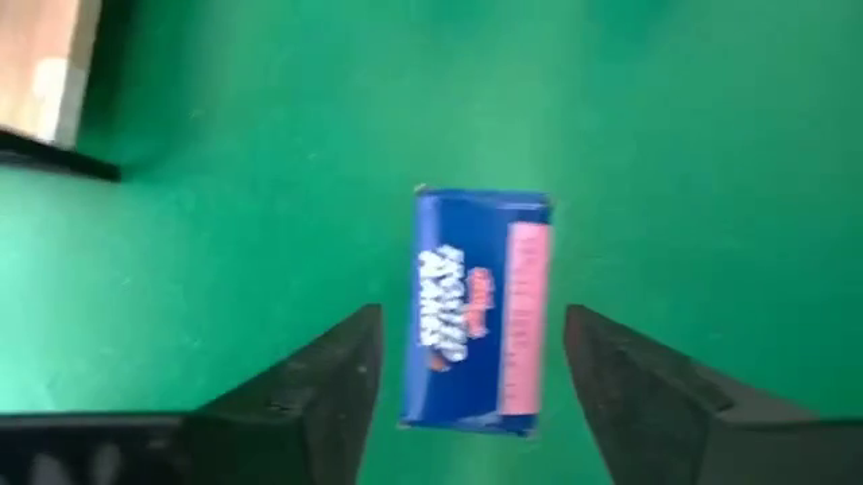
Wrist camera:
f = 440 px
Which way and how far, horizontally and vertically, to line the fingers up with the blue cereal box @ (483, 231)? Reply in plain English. Correction is 0.2in to the right and 0.6in up.
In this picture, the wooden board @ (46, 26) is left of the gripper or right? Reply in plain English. Left for the wooden board @ (46, 26).
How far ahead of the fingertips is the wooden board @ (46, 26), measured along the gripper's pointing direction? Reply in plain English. 6.0in in the pointing direction.
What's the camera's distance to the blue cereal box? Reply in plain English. It's 5.3in away.
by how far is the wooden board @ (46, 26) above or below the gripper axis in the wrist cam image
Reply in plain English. 3.4in up relative to the gripper axis.
